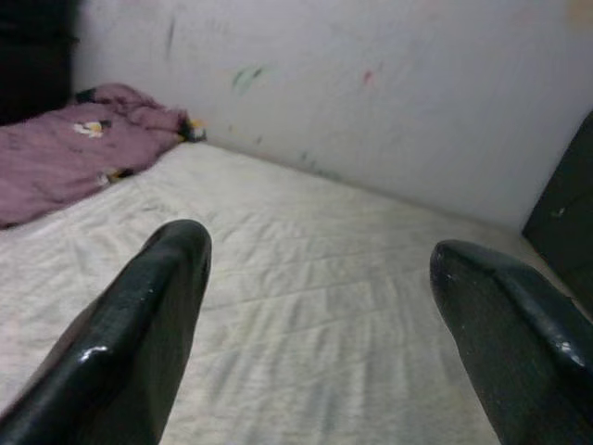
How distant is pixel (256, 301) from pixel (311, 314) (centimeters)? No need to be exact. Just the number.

11

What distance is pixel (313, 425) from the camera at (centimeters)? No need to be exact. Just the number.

51

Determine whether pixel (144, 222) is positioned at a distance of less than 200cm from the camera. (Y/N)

Y

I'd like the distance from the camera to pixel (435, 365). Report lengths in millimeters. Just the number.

659

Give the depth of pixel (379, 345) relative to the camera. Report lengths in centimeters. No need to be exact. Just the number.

67

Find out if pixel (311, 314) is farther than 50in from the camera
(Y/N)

N

